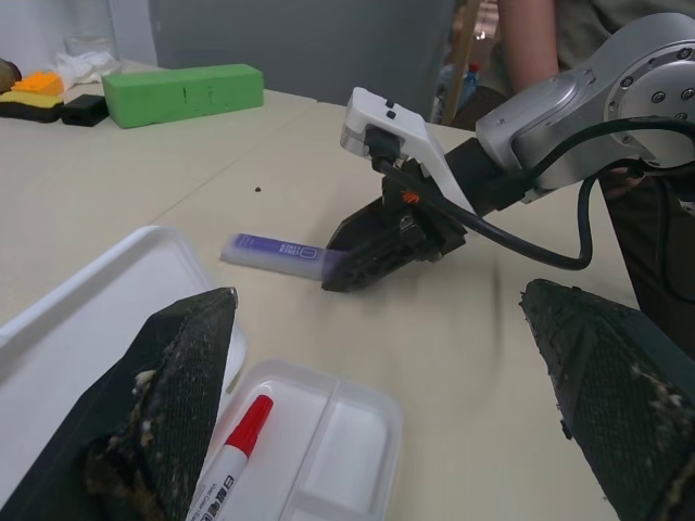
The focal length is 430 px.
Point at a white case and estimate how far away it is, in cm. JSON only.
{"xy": [321, 464], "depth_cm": 20.8}
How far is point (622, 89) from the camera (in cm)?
20.9
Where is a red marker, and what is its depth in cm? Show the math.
Pixel: (215, 485)
Opposite edges: (218, 454), (245, 466)
Size in the image = √((245 - 218)² + (466 - 454)²) = 30 px
Physical size ≈ 1.4 cm
Depth = focal length × physical size / size in the image = 430 × 1.4 / 30 = 20.1 cm
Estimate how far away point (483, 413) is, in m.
0.240
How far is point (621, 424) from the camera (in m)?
0.068
